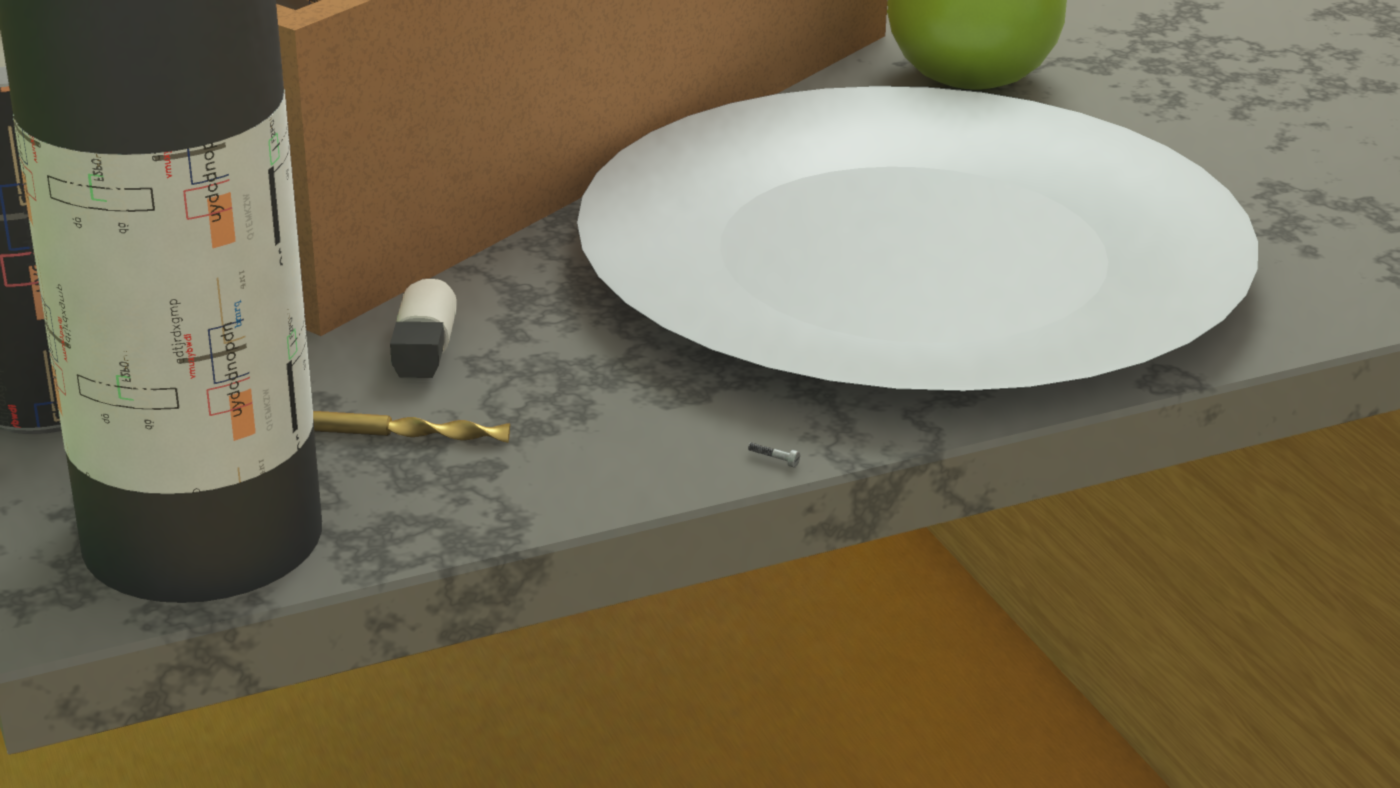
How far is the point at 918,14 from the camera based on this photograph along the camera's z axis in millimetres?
1010

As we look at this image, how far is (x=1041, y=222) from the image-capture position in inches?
36.19

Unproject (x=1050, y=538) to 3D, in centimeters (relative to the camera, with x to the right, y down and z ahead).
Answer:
(30.1, 12.4, 195.1)

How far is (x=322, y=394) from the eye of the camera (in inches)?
31.66

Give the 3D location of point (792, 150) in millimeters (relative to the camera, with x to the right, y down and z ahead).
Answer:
(39, -103, 965)

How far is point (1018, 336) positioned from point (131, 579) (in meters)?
0.33

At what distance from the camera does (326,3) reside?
0.80m

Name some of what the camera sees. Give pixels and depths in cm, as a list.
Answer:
- plug [422,328]: 81.4 cm

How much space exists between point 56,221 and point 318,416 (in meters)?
0.16

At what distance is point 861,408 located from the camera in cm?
80.0

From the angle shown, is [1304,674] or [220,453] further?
[1304,674]

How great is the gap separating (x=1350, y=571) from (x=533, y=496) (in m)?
0.96

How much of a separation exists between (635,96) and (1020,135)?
0.17 m

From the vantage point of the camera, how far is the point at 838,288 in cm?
86.8

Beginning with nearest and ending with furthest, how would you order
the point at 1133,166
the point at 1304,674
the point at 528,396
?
the point at 528,396 < the point at 1133,166 < the point at 1304,674

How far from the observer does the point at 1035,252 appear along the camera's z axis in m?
0.90

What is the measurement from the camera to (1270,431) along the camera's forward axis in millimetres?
835
